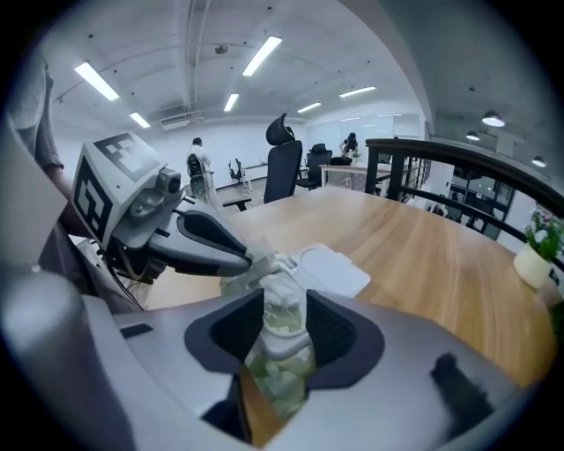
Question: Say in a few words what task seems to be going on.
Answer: Handling a crumpled, whitish translucent item with grippers

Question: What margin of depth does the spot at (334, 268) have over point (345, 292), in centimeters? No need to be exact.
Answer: Behind point (345, 292), at a greater camera distance, sits the spot at (334, 268), by 3 cm.

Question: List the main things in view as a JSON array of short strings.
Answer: ["gripper jaws", "second gripper with black-and-white markers", "crumpled whitish item", "flat white object", "wooden table", "office chairs", "potted plant", "people", "ceiling lights"]

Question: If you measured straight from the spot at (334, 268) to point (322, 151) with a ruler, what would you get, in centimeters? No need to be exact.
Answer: From the spot at (334, 268) to point (322, 151) it is 274 cm.

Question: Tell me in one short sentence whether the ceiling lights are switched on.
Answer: Yes, the ceiling lights are on.

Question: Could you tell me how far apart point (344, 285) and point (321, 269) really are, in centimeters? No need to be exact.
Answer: Going straight from point (344, 285) to point (321, 269) covers 3 cm.

